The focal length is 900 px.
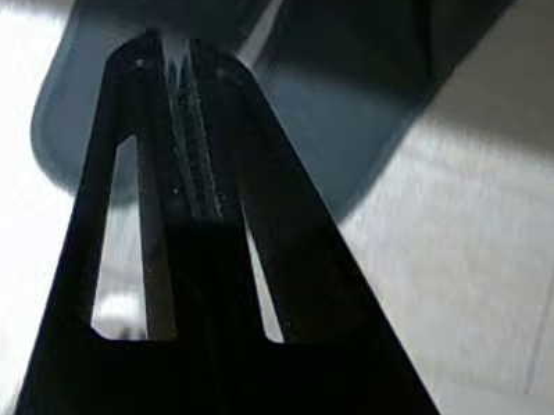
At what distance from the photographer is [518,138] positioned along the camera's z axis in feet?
1.651

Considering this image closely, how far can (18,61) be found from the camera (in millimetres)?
461

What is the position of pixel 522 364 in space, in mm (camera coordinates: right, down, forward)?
(123, 79, 507)

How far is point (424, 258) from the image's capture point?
19.59 inches

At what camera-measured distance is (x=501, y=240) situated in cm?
50.4

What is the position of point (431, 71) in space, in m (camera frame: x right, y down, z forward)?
(0.076, -0.070, 0.472)

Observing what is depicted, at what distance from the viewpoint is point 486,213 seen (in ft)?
1.647

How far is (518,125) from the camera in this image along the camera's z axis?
19.81 inches

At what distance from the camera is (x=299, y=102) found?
461 mm

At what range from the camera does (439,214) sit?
1.634 ft

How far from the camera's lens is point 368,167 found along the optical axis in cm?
47.2

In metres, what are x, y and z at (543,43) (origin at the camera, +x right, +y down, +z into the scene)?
(0.139, -0.088, 0.504)
